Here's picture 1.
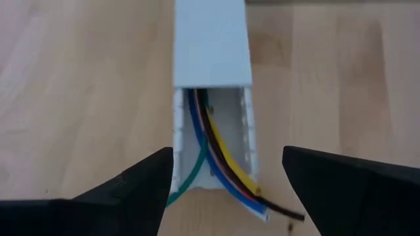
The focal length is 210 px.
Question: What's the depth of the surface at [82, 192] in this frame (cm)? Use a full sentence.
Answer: The distance between the lens and the surface at [82, 192] is 16.0 centimeters.

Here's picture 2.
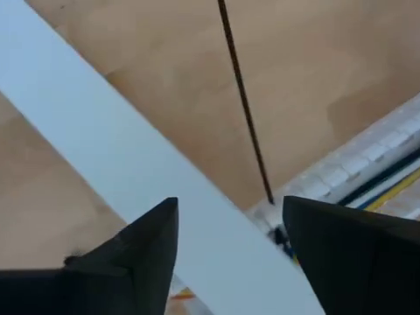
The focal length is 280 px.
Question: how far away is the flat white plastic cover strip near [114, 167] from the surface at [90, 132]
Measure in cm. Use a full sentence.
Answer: The actual distance between the surface at [90, 132] and the flat white plastic cover strip near [114, 167] is close to 2.6 centimeters.

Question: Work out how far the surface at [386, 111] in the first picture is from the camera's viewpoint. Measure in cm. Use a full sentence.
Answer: The surface at [386, 111] in the first picture is at a depth of 18.6 centimeters.

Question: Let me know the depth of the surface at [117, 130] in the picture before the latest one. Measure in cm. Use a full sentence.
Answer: The surface at [117, 130] in the picture before the latest one is at a depth of 17.5 centimeters.

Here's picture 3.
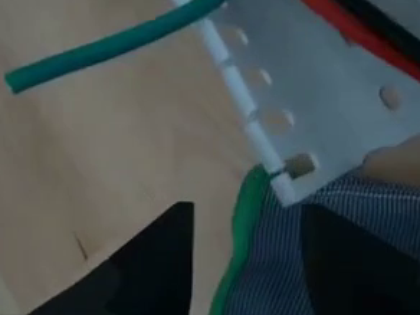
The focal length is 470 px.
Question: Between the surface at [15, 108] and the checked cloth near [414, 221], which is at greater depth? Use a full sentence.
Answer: In this photo, of the surface at [15, 108] and the checked cloth near [414, 221], the more distant one is the surface at [15, 108].

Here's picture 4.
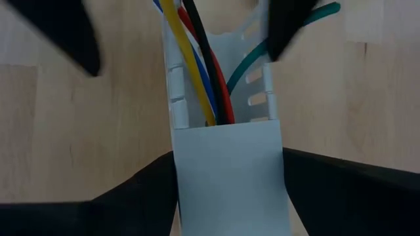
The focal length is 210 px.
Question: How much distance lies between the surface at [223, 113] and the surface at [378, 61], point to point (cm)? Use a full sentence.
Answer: The Euclidean distance from the surface at [223, 113] to the surface at [378, 61] measures 13.5 centimeters.

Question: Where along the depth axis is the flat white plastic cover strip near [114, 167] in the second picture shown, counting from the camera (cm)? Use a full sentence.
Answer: The picture puts the flat white plastic cover strip near [114, 167] in the second picture shown at a depth of 17.6 centimeters.

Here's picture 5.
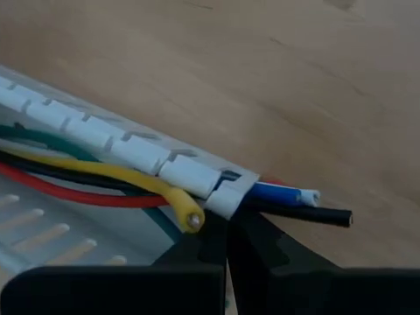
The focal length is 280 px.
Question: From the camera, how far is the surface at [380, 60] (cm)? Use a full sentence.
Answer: From the lens, the surface at [380, 60] is about 9.7 centimeters away.

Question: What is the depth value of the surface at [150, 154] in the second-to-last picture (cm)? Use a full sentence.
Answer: Along the camera's viewing axis, the surface at [150, 154] in the second-to-last picture is 11.6 centimeters out.

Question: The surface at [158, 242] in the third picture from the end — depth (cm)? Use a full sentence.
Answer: From where the picture was taken, the surface at [158, 242] in the third picture from the end is about 8.3 centimeters away.

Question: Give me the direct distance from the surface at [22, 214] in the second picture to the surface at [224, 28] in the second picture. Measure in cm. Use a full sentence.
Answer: The actual distance between the surface at [22, 214] in the second picture and the surface at [224, 28] in the second picture is close to 19.1 centimeters.

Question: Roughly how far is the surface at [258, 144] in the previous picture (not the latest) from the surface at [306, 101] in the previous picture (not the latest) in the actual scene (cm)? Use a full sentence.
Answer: A straight line from the surface at [258, 144] in the previous picture (not the latest) to the surface at [306, 101] in the previous picture (not the latest) would be 7.0 centimeters long.

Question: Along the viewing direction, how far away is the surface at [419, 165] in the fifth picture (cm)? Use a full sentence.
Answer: The depth at the surface at [419, 165] in the fifth picture is 9.5 centimeters.

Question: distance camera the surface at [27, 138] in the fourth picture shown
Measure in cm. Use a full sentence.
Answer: From where the picture was taken, the surface at [27, 138] in the fourth picture shown is about 10.3 centimeters away.

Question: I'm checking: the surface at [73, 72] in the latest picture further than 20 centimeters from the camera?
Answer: nope

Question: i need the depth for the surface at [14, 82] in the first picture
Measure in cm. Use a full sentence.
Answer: The surface at [14, 82] in the first picture is at a depth of 18.4 centimeters.

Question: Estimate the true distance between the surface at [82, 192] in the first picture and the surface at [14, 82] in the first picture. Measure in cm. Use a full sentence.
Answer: The vector from the surface at [82, 192] in the first picture to the surface at [14, 82] in the first picture has a length of 11.8 centimeters.

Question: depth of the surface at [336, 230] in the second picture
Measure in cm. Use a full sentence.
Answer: Looking through the camera, the surface at [336, 230] in the second picture is about 7.6 centimeters away.

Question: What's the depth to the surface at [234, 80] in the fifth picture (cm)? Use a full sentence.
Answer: From the lens, the surface at [234, 80] in the fifth picture is about 11.1 centimeters away.

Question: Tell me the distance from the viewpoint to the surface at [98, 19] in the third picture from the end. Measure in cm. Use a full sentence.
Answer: Along the camera's viewing axis, the surface at [98, 19] in the third picture from the end is 19.3 centimeters out.

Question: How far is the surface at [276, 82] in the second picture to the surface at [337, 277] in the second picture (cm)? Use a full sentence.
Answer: The 3D distance between the surface at [276, 82] in the second picture and the surface at [337, 277] in the second picture comes to 14.6 centimeters.

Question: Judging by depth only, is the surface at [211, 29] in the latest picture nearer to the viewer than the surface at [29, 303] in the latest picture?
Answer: nope

